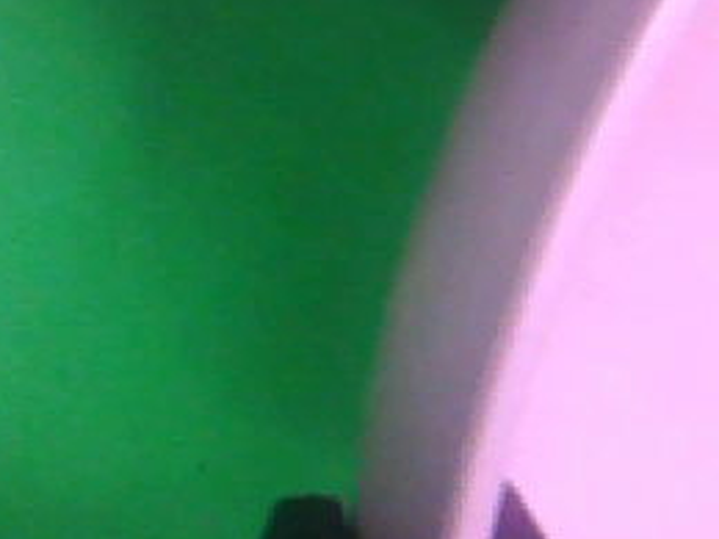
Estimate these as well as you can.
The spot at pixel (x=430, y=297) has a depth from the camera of 0.10m.
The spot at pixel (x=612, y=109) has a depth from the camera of 0.09m.
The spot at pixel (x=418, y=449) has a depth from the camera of 0.10m.
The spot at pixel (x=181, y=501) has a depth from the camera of 0.23m.
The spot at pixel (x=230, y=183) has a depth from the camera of 0.23m.
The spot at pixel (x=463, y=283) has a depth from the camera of 0.10m.
